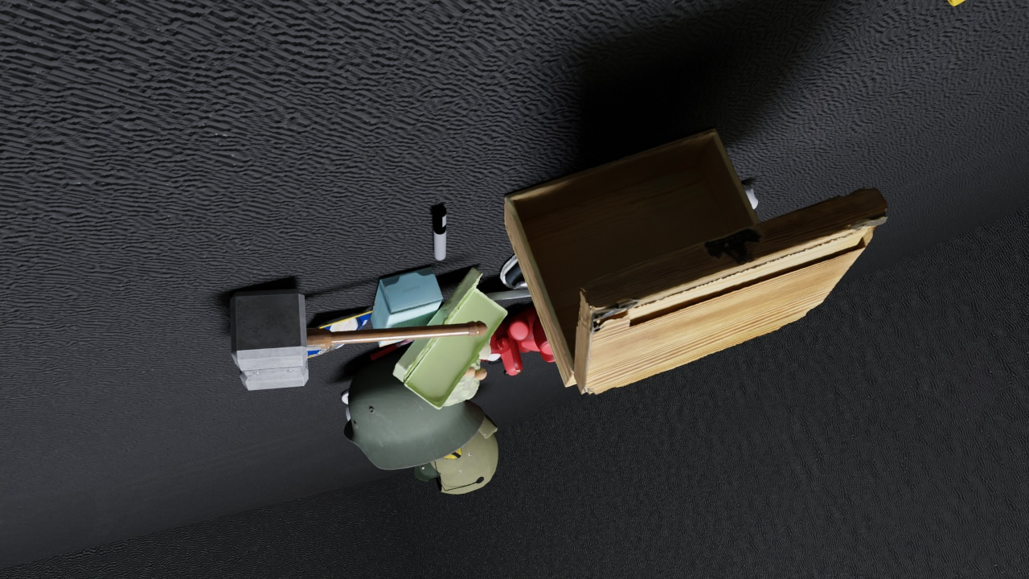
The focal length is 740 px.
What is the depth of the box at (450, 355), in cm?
106.1
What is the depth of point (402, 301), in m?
1.030
